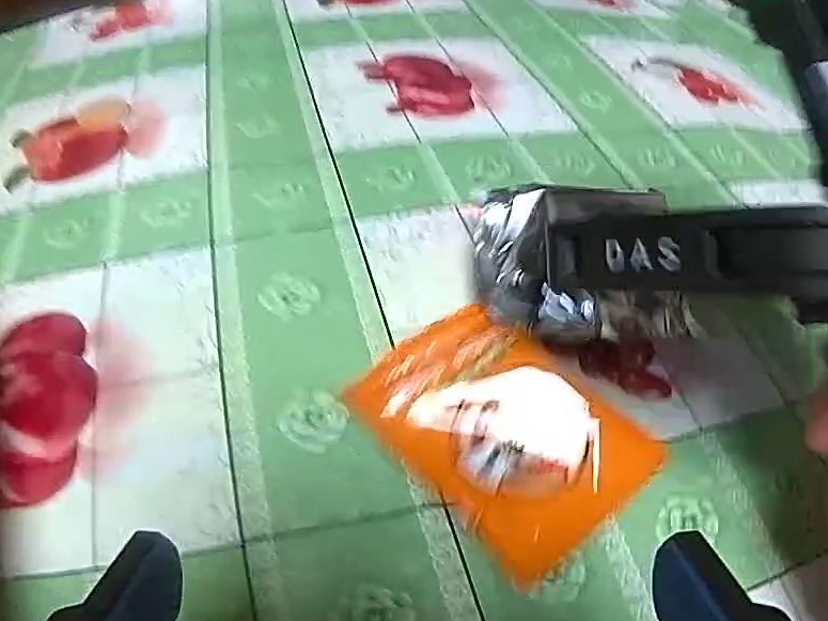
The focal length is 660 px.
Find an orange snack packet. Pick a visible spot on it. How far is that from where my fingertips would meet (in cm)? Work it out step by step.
Where the fingertips would meet: pixel (417, 527), depth ~ 13.1 cm
Orange snack packet: pixel (467, 401), depth ~ 20.3 cm
Ahead = object depth - fingertip depth = 20.3 - 13.1 = 7.2 cm
Right of the fingertips ~ 1.5 cm
Down from the fingertips ~ -2.1 cm
Straight-line distance = sqrt(ahead**2 + right**2 + down**2) = sqrt(7.2**2 + 1.5**2 + (-2.1)**2) = 7.6 cm
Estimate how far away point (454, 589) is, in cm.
17.6
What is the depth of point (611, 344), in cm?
23.8
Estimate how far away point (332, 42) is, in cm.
40.8
